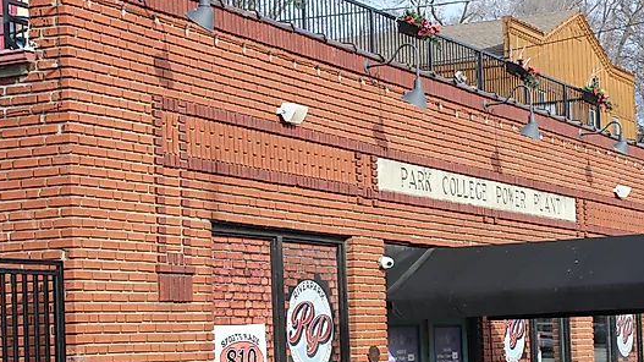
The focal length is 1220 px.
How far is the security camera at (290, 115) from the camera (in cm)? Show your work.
Edges: (276, 112), (308, 112)
Actual size ≈ 30.2 cm
Size in pixels = 308 − 276 = 32 px
Depth = focal length × actual size / size in pixels = 1220 × 30.2 / 32 = 1151.4 cm
